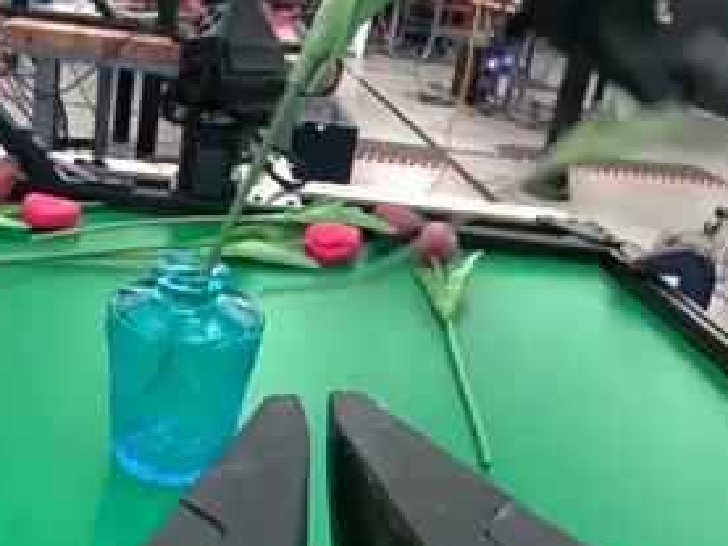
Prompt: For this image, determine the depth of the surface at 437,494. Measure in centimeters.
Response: Approx. 7.9 cm.

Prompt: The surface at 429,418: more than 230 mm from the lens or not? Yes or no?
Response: Yes.

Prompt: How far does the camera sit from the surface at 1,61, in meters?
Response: Approx. 2.103 m.

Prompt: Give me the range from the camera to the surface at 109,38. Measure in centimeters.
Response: Approx. 204.4 cm.

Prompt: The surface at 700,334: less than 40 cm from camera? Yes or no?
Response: No.

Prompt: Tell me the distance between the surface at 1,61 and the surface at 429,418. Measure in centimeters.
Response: Approx. 199.5 cm.

